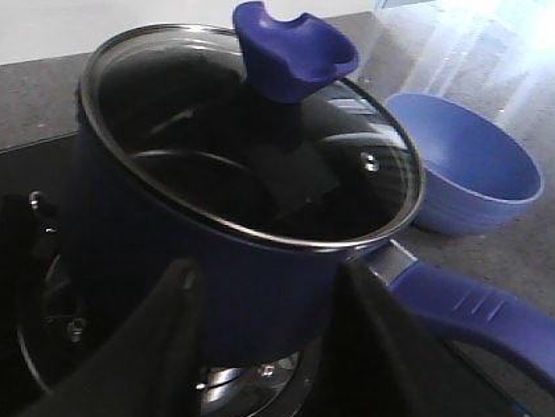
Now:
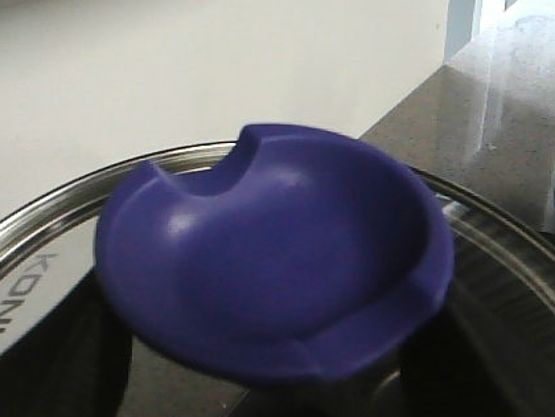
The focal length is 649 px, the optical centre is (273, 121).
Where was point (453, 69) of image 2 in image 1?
[378, 21]
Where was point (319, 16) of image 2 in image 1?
out of view
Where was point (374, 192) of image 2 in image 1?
moved
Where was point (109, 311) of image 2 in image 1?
on the gripper
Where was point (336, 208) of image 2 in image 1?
moved
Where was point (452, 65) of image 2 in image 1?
[378, 16]
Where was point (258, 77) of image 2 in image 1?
out of view
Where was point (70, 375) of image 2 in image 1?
on the gripper
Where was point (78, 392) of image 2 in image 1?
on the gripper
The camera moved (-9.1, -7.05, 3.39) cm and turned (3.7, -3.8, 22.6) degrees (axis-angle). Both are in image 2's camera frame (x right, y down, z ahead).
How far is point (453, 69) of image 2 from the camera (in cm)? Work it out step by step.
In image 1: (378, 21)
Lens distortion: small
With the camera's turn undone = (378, 21) rotated by (-3.7, 3.8, -22.6) degrees = (382, 21)
Parallax in x = 382 - 453 = -71 px
Pixels from centre = 382 - 273 = 109 px
Depth = (focal length × move right - pixels from centre × move ahead) / parallax = (649 × (-9.1) - 109 × 3.39) / (-71) = (-5905.9 - 369.51) / (-71) = -6275.41 / (-71) = 88.4 cm
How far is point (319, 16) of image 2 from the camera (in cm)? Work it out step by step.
In image 1: out of view, so can't triangulate
Estimated depth ≈ 58.2 cm
